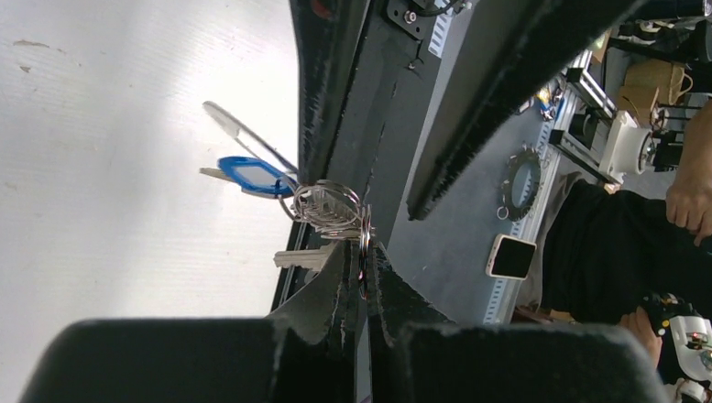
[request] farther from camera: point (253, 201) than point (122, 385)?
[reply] Yes
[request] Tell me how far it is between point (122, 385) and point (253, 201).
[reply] 36.6 centimeters
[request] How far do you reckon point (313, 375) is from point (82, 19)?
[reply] 32.5 centimeters
